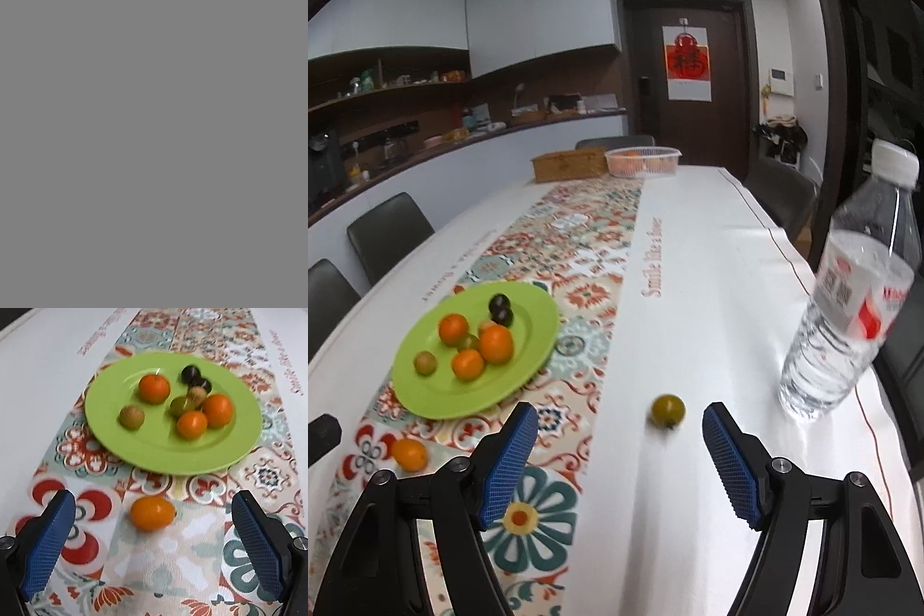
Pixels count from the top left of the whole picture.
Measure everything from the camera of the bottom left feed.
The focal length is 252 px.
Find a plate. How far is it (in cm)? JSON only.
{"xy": [116, 436], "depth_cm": 26.4}
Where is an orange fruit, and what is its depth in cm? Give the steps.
Position in the image: (152, 513)
Edge pixels: (131, 523), (172, 503)
Apparent span = √((172 - 131)² + (523 - 503)²) = 46 px
True span ≈ 3.8 cm
Distance from the camera = focal length · true span / apparent span = 252 · 3.8 / 46 = 20.8 cm
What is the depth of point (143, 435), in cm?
28.2
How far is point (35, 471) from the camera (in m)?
0.244
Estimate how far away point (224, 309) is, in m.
0.622
